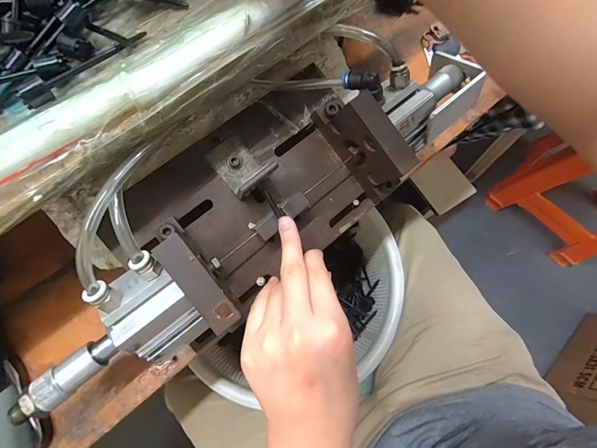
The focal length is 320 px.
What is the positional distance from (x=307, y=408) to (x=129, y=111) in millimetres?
204

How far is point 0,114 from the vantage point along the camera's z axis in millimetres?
189

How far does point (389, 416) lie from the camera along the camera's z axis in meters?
0.396

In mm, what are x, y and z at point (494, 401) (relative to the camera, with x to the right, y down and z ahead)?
(218, 196, 366)

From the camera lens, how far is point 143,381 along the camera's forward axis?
0.278 m

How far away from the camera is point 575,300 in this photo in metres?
1.039

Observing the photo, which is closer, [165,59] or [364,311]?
[165,59]

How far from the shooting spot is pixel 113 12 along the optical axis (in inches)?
8.64

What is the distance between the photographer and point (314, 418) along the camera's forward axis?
7.35 inches

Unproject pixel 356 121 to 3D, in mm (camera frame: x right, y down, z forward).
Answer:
(45, -80, 242)

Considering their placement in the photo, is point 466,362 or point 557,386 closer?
point 466,362

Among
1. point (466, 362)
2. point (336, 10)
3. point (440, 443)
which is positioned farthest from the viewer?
point (466, 362)

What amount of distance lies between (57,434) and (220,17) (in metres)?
0.350

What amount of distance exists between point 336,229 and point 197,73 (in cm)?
17.7

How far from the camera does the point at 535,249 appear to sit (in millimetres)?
1070

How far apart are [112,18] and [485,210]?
1174mm

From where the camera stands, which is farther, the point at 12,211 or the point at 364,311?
the point at 364,311

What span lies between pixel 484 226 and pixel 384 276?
0.765 meters

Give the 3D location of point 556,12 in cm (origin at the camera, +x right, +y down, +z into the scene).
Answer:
(13.0, -10.7, 15.7)

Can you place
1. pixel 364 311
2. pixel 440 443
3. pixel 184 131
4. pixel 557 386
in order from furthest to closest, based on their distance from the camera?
pixel 557 386, pixel 364 311, pixel 440 443, pixel 184 131

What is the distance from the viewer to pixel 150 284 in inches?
8.31

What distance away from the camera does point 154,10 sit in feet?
0.723

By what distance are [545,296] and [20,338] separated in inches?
52.74
